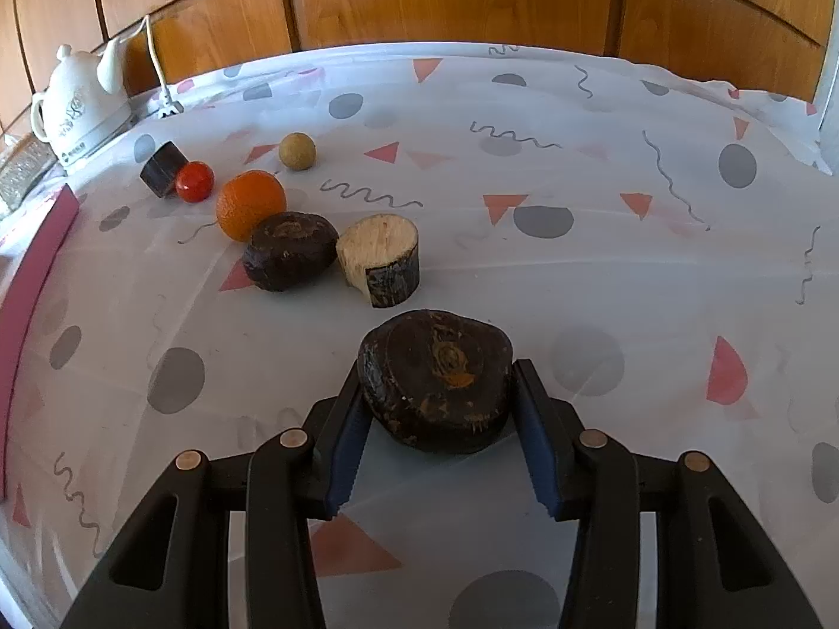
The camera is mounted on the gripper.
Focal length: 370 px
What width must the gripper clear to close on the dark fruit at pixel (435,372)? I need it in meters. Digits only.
0.044
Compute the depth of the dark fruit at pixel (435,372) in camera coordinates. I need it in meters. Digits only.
0.100
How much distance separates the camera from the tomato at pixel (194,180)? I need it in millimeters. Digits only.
196
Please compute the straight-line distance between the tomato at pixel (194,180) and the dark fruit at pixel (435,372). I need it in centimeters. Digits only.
20.7
